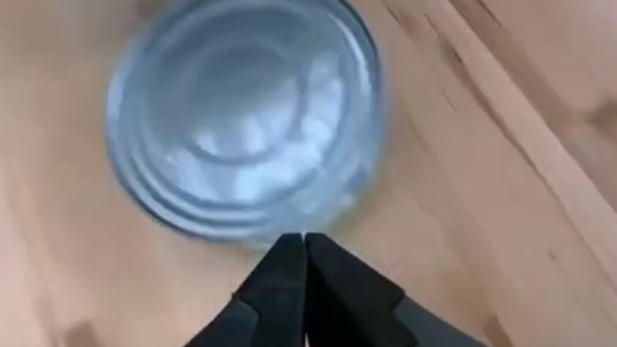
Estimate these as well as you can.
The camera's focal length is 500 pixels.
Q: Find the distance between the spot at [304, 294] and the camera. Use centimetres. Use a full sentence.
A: The spot at [304, 294] is at a depth of 7.9 cm.
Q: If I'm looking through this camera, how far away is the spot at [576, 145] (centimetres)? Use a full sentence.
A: The spot at [576, 145] appears at a camera distance of 15.8 cm.
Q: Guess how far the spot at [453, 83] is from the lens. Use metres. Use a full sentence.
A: The camera is separated from the spot at [453, 83] by 0.168 m.
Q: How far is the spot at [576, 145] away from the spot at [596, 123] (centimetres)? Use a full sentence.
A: The distance separating the spot at [576, 145] and the spot at [596, 123] is roughly 0.9 cm.
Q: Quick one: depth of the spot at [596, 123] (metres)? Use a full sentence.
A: From the viewpoint of this photo, the spot at [596, 123] is 0.158 m away.
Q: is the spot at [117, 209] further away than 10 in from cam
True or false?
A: false
